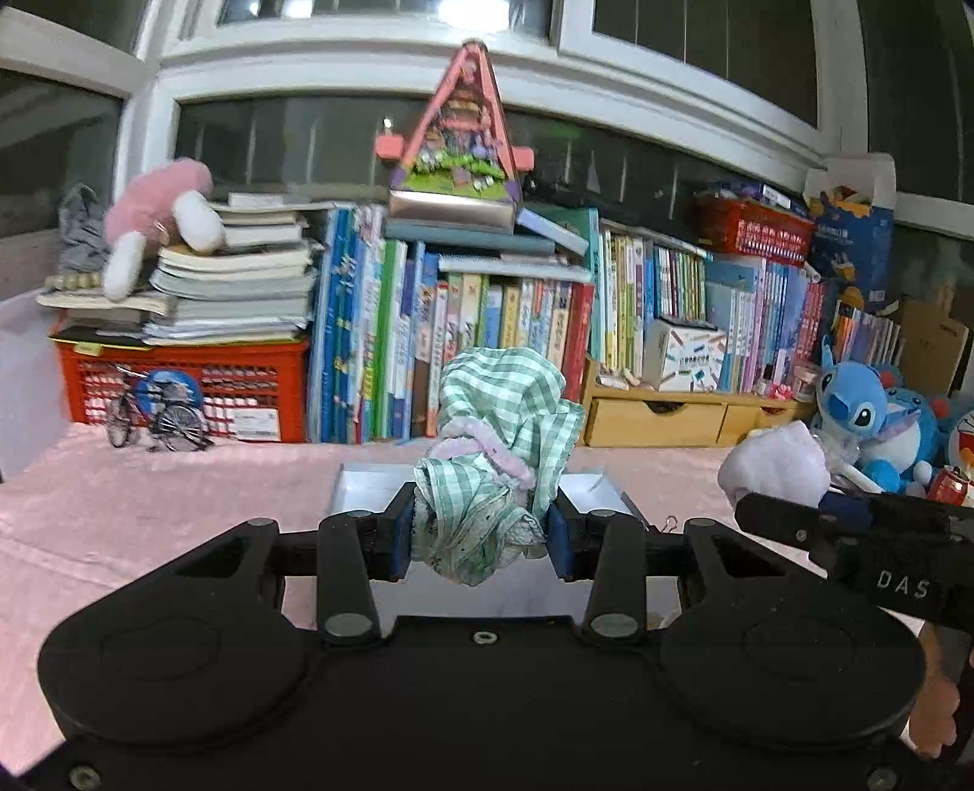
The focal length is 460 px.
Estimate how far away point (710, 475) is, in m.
0.578
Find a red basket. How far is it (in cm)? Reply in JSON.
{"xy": [732, 226], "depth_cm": 64.2}
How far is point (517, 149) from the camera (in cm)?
59.5
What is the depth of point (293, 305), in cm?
46.9
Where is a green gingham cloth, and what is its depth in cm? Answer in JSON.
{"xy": [472, 528], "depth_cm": 12.5}
